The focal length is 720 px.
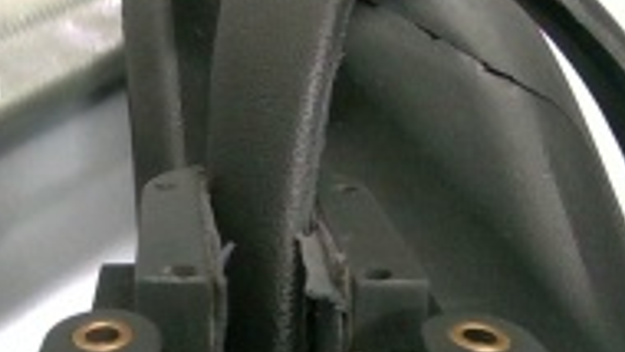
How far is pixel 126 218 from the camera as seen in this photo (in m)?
0.171

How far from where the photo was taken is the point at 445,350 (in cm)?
7.5

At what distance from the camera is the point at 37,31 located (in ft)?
0.621

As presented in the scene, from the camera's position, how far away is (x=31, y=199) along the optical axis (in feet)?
0.543

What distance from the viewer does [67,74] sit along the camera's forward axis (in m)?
0.183

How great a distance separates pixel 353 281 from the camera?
81 millimetres

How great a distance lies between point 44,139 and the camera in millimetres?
176

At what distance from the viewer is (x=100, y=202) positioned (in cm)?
17.1
